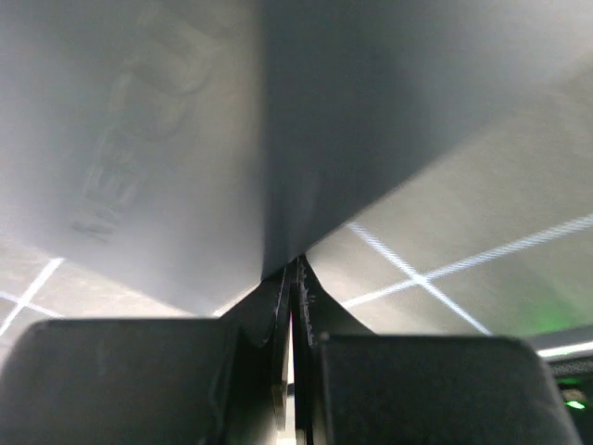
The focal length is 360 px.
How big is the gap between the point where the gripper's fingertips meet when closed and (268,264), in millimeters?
10

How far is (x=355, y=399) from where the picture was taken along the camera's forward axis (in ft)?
0.098

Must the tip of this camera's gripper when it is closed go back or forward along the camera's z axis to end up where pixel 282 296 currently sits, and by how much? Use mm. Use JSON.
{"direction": "back", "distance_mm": 48}

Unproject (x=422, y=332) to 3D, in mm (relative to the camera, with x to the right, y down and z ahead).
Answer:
(63, 56, 182)

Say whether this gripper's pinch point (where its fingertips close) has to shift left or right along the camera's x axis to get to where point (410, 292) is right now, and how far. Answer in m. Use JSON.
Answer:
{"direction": "right", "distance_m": 0.051}

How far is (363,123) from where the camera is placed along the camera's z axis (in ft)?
0.316

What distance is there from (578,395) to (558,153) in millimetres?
144

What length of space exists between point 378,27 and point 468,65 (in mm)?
22

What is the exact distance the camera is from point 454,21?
0.075 meters

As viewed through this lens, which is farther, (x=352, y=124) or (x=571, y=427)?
(x=352, y=124)

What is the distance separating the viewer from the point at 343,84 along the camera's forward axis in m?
0.089

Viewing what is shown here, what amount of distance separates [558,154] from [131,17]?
11.2cm

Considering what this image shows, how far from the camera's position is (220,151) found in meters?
0.110

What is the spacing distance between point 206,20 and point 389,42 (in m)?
0.042

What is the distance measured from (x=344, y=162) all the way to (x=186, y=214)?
6.3 centimetres

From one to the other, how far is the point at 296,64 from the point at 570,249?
109mm

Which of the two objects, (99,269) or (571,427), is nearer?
(571,427)

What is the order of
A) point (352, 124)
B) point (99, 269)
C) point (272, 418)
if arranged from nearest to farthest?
point (272, 418), point (352, 124), point (99, 269)

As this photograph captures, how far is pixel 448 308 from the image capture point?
0.527 feet

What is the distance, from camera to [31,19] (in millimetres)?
89

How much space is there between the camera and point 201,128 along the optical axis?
0.105 metres

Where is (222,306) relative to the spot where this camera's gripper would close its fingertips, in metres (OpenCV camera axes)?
(-0.036, 0.026, 0.038)

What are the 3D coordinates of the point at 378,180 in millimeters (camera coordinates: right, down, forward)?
(24, -13, 110)

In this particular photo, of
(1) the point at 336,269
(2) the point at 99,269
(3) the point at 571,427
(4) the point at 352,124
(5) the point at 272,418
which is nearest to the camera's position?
(3) the point at 571,427

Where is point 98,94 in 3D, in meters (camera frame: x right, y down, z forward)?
(-0.056, -0.036, 0.101)

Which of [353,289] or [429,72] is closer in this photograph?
[429,72]

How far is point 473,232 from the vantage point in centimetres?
12.1
